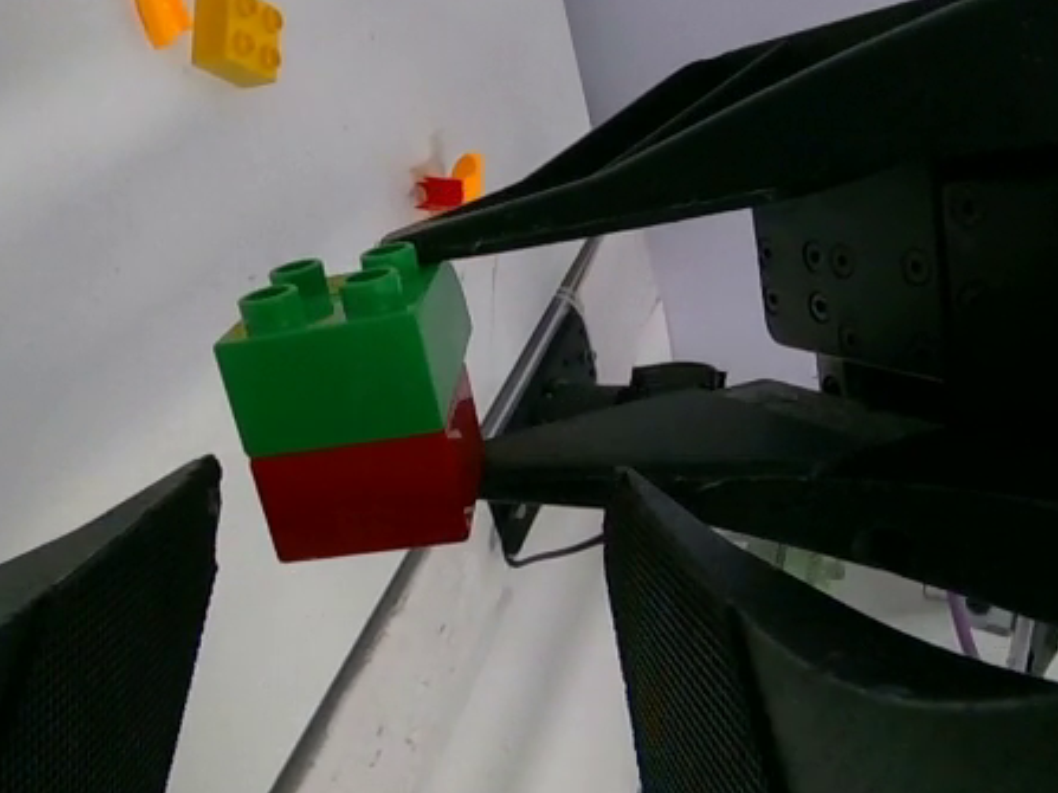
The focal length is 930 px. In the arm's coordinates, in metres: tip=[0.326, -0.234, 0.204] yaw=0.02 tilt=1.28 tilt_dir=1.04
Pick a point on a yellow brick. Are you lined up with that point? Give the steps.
Yellow brick: pixel (237, 34)
Where the gripper would land if lowered straight down: (407, 477)
Offset right in the picture ≈ 0.141 m, ignoring height (the point only appears left of the landing spot because of the viewpoint)
Offset up in the picture ≈ 0.166 m
Picture right, in the arm's axes = (cos(yaw), sin(yaw)) = (cos(0.02), sin(0.02)) = (1.000, 0.020)
Picture up, in the arm's axes = (-sin(yaw), cos(yaw)) = (-0.020, 1.000)
Move = offset right × picture right + offset up × picture up = 0.141 × (1.000, 0.020) + 0.166 × (-0.020, 1.000) = (0.138, 0.169) m
Goal = tip + move = (0.326, -0.234) + (0.138, 0.169) = (0.464, -0.065) m
Distance to move = √(0.138² + 0.169²) = 0.218 m
Lined up (within 0.02 m)? 0.218 ≥ 0.02, so no
